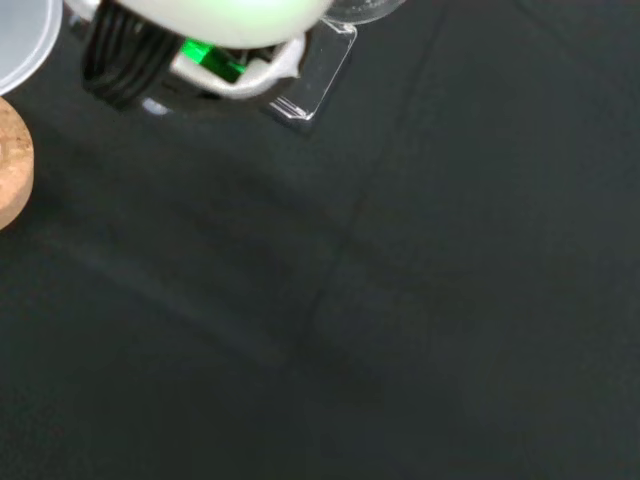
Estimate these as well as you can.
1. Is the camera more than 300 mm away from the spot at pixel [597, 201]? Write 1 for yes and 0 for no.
1
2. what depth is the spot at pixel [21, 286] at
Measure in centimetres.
32.0 cm.
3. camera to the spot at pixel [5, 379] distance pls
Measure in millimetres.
304 mm.
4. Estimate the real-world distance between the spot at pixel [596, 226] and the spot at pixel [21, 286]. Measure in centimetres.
43.6 cm.
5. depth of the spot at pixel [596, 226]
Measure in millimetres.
518 mm.
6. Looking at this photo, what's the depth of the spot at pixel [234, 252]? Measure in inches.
14.8 in.
